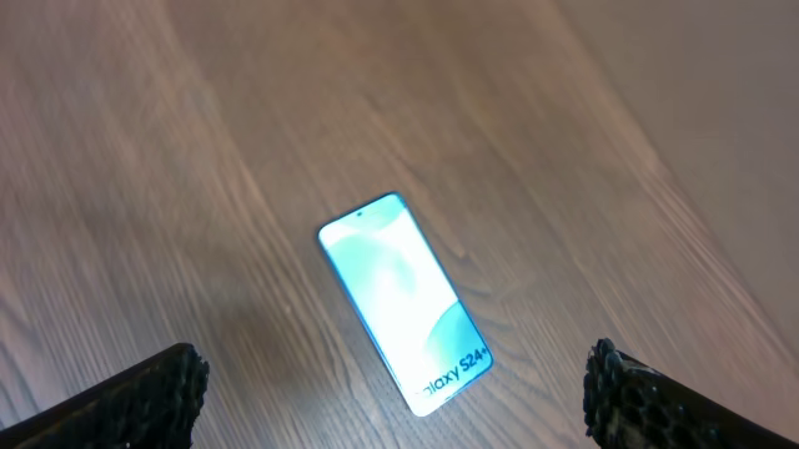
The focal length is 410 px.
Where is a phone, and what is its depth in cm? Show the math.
Pixel: (428, 341)
Edges: (355, 209), (457, 392)
Size in pixels = √((457 − 355)² + (392 − 209)²) = 210 px
True size ≈ 15.9 cm
Depth = focal length × true size / size in pixels = 410 × 15.9 / 210 = 31.0 cm
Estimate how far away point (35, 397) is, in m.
0.24
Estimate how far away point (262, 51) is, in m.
0.34
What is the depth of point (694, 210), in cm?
41.2
